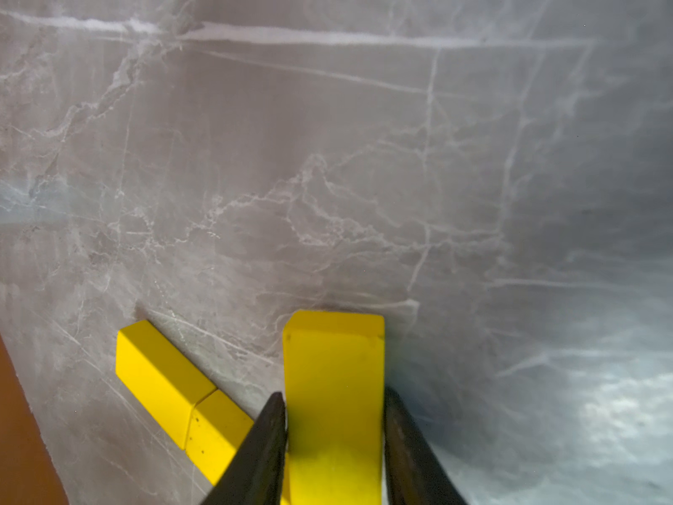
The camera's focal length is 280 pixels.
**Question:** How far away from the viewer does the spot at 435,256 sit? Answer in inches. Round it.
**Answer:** 3 inches or so.

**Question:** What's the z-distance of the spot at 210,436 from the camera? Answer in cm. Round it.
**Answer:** 13 centimetres or so.

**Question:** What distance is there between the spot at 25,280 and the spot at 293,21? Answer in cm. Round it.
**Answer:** About 31 centimetres, straight-line.

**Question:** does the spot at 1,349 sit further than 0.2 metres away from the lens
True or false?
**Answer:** True

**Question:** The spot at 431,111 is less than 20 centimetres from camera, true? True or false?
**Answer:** True

